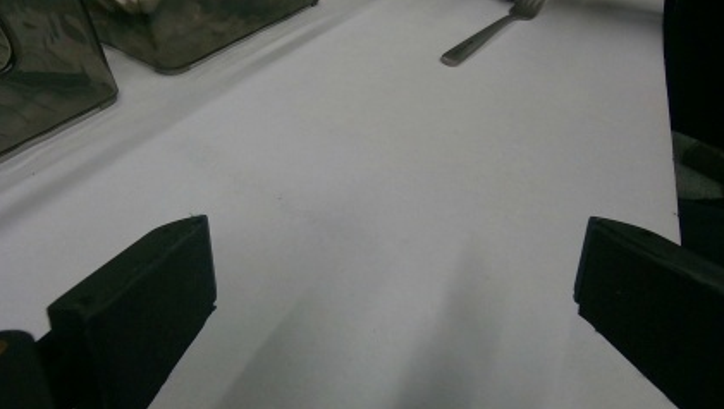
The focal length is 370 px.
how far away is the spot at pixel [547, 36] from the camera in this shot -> 30.8 cm.
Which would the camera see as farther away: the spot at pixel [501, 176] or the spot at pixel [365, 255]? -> The spot at pixel [501, 176].
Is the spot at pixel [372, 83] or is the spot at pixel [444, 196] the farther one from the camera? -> The spot at pixel [372, 83].
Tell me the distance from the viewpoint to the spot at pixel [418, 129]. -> 19.9 cm.
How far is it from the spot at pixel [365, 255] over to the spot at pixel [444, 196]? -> 5.1 cm.
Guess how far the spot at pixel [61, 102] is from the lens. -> 15.6 cm.
